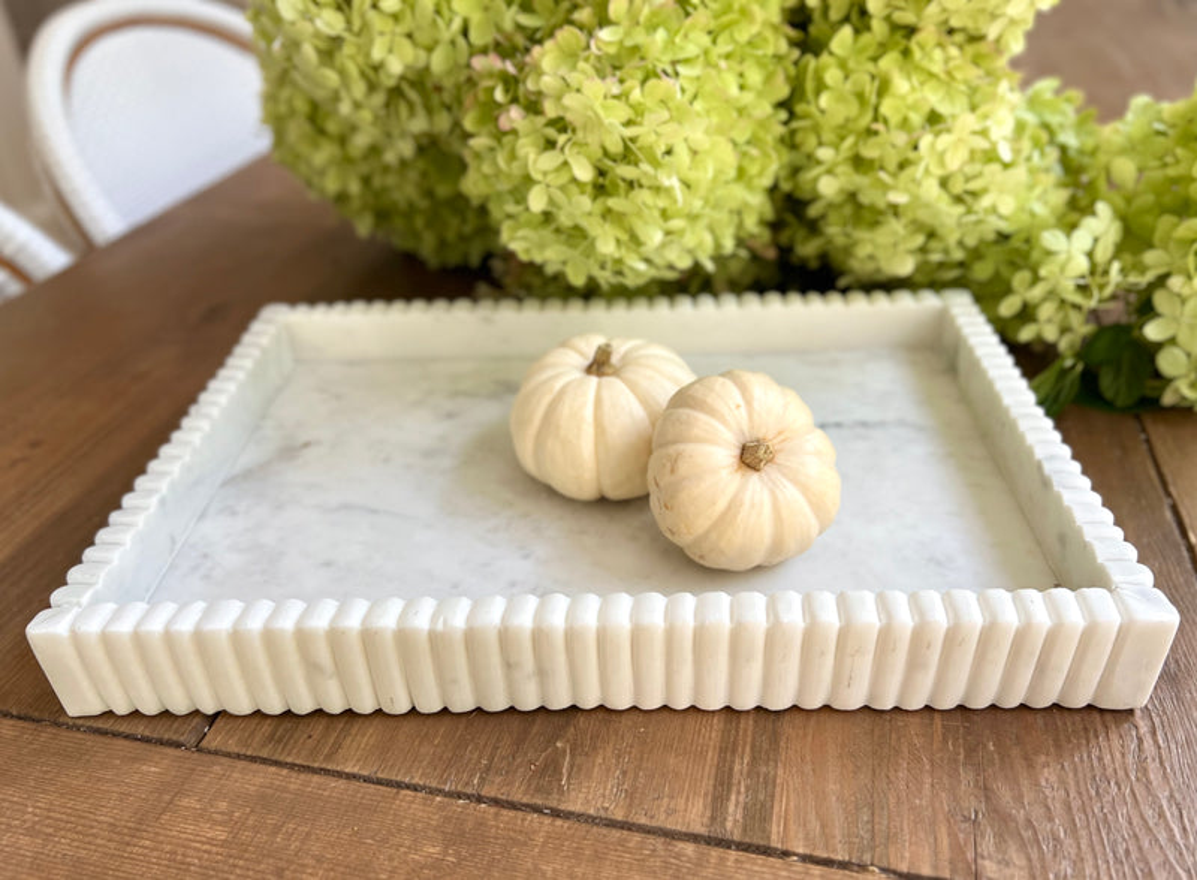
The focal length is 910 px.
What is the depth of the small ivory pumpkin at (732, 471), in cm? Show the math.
Endpoints: (741, 370), (741, 572)
Actual size: about 12.7 cm
Size in the image = 572 - 370 = 202 px
Distance from the camera = focal length * actual size / size in the image = 910 * 12.7 / 202 = 57.2 cm
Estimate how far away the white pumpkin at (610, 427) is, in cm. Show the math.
Endpoints: (635, 338), (567, 497)
Actual size: about 12.3 cm
Size in the image = sqrt((635 - 567)^2 + (497 - 338)^2) = 173 px
Distance from the camera = focal length * actual size / size in the image = 910 * 12.3 / 173 = 64.7 cm
